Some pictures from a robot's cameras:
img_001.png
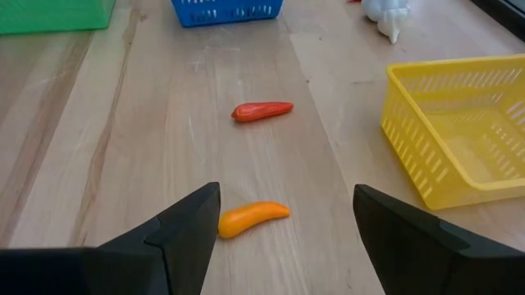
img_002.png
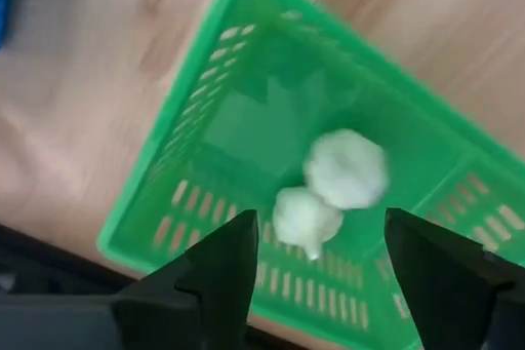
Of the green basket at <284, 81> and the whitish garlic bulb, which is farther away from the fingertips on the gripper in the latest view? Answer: The green basket.
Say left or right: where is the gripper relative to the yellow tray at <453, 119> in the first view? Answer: Left.
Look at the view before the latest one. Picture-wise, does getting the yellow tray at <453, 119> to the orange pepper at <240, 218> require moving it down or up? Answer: Down.
